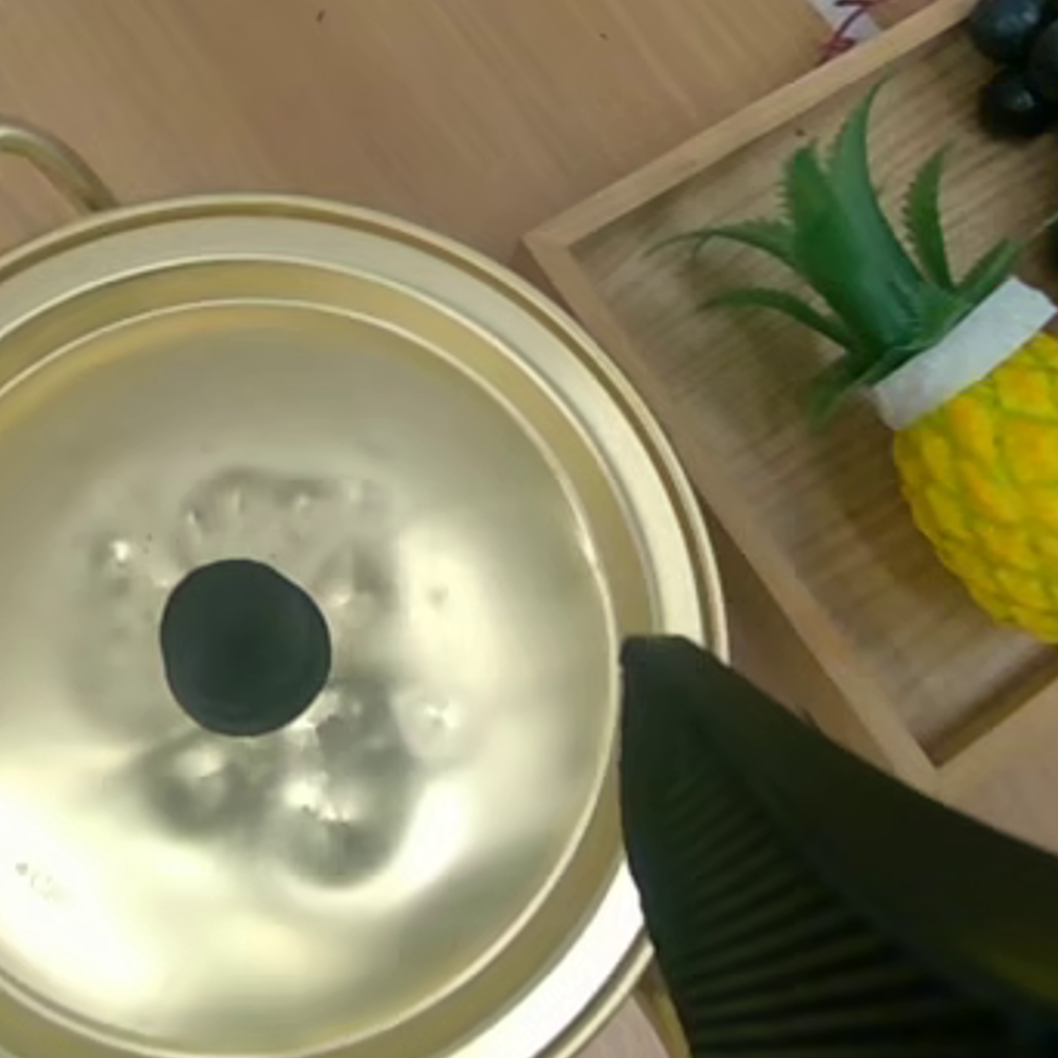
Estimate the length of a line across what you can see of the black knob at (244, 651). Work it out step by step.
Physical span ≈ 2.8 cm
Endpoints: (244, 561), (244, 734)
Apparent span = 734 - 561 = 173 px
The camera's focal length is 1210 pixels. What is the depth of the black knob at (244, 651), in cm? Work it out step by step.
Distance from the camera = focal length · physical span / apparent span = 1210 · 2.8 / 173 = 19.6 cm
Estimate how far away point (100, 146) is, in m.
0.315
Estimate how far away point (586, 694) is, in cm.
21.5
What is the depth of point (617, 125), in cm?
32.8
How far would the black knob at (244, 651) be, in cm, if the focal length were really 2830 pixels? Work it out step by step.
Distance from the camera = focal length · physical span / apparent span = 2830 · 2.8 / 173 = 45.8 cm
